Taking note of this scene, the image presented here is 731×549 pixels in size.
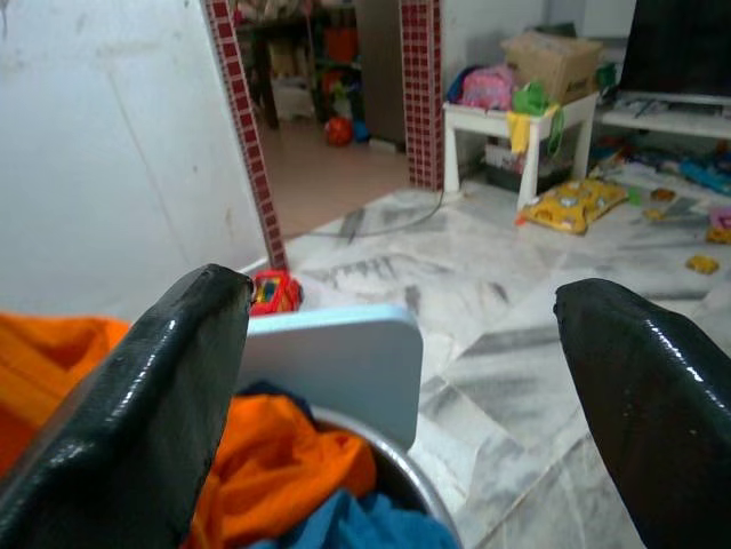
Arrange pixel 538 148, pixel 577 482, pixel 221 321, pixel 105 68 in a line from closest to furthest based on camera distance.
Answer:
pixel 221 321
pixel 577 482
pixel 105 68
pixel 538 148

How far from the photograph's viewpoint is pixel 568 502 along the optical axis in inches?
33.72

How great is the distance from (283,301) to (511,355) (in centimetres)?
60.3

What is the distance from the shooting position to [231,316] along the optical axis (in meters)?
0.09

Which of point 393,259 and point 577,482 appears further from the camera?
point 393,259

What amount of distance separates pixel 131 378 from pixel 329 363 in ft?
1.21

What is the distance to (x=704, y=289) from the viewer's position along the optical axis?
4.095ft

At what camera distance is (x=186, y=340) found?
0.225 feet

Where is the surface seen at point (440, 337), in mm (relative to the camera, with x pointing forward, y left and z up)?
(1215, -199, -176)

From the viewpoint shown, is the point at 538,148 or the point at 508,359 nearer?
the point at 508,359

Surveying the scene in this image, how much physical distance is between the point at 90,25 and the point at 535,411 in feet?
4.38

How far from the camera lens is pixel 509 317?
4.097 feet

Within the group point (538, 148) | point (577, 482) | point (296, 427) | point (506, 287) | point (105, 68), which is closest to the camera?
point (296, 427)

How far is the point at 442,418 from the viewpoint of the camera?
1020 millimetres

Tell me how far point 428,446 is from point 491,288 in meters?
0.55

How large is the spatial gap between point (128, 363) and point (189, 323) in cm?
1.1

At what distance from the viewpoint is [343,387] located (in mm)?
435

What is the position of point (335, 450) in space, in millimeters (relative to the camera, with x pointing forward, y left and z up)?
(318, 20, -123)

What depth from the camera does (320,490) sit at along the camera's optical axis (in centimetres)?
26.1

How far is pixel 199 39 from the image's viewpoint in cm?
121.6

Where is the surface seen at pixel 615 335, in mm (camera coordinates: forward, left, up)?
(78, -43, -11)

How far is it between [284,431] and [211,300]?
22.4 cm

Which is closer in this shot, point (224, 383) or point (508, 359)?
point (224, 383)
